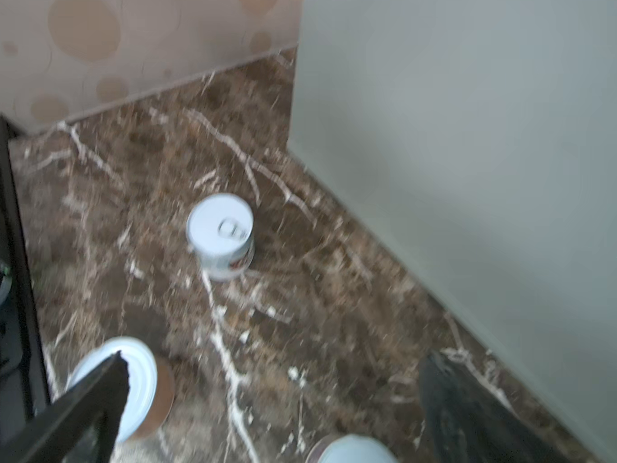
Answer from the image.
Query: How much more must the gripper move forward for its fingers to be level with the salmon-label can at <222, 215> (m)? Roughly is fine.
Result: 0.24 m
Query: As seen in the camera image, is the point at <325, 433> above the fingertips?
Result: no
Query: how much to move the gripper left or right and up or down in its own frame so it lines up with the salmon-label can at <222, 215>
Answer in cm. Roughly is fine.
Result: 6 cm left, 9 cm down
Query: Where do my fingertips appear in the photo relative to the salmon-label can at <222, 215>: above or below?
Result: below
